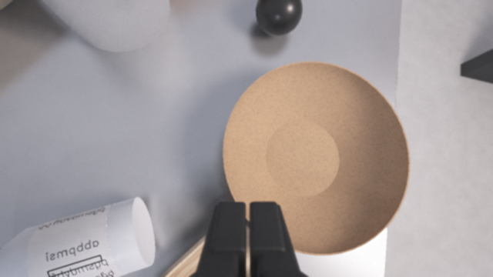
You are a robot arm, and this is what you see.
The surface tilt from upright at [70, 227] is 45°.
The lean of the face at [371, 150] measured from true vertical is 49°.
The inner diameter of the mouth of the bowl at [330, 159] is 5.3 inches.
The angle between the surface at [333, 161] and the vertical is 90°.
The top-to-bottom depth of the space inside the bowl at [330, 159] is 1.4 inches.
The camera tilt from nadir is 12°.
